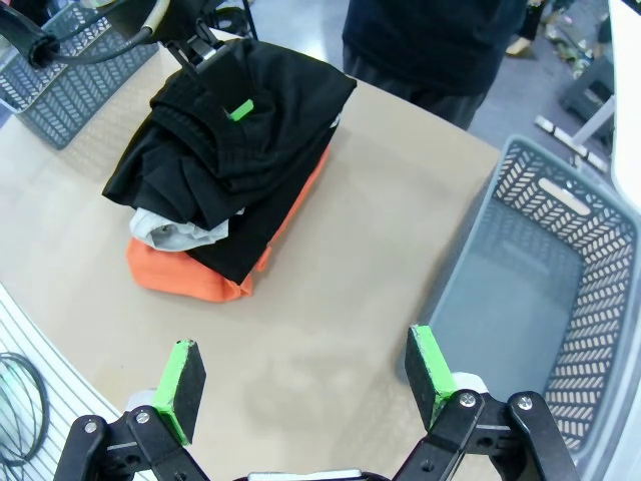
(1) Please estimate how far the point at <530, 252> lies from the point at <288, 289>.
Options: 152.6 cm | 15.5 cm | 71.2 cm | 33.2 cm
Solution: 33.2 cm
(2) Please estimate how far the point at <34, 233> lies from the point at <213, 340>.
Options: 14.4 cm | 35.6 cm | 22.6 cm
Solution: 35.6 cm
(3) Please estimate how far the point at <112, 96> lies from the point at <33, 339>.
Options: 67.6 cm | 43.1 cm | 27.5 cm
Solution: 43.1 cm
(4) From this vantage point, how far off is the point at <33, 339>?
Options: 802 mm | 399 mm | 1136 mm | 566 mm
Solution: 399 mm
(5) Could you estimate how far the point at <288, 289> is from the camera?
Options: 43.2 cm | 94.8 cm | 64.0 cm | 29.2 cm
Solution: 43.2 cm
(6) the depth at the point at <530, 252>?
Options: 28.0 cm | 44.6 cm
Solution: 44.6 cm
